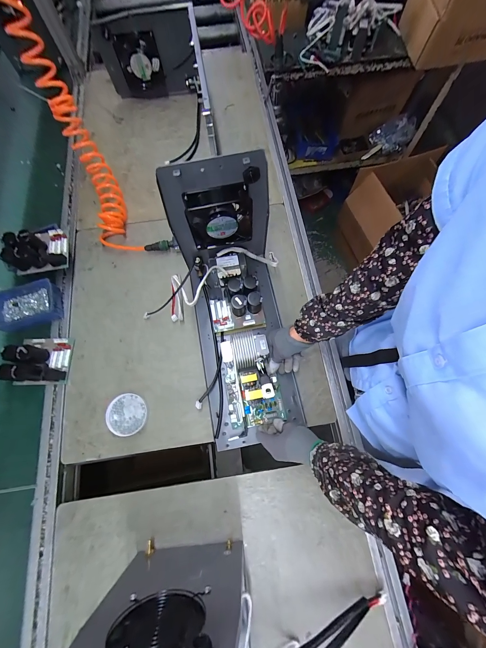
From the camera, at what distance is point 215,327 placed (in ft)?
1.948

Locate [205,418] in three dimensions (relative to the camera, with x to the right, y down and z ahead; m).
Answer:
(-0.082, 0.209, 0.560)

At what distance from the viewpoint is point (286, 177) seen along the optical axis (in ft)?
2.651

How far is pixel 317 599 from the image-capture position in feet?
1.522

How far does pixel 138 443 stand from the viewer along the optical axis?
54.5 cm

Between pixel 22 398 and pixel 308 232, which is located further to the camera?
pixel 308 232

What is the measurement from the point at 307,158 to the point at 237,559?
1.605 meters

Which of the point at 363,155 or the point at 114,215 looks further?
the point at 363,155

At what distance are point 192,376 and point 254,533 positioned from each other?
13.22 inches

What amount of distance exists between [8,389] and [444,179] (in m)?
0.881

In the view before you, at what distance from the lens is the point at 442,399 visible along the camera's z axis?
8.05 inches

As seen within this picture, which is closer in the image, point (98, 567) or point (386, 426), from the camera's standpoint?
point (386, 426)

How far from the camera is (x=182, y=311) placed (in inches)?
24.27

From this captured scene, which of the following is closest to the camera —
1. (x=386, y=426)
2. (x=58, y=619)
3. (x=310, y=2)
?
(x=386, y=426)

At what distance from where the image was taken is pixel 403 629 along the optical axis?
44.9cm

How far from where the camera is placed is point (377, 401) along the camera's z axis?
405 mm

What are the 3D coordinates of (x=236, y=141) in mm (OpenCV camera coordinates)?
(-24, -671, 935)

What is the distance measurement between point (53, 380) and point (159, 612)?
48.0 centimetres

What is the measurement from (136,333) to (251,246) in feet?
1.188

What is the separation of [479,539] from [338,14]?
147.2 centimetres

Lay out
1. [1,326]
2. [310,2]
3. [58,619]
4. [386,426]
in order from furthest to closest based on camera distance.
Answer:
[310,2], [1,326], [58,619], [386,426]

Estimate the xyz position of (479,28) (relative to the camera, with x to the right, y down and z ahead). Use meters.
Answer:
(0.807, -1.006, 0.863)

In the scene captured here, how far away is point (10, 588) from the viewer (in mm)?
519
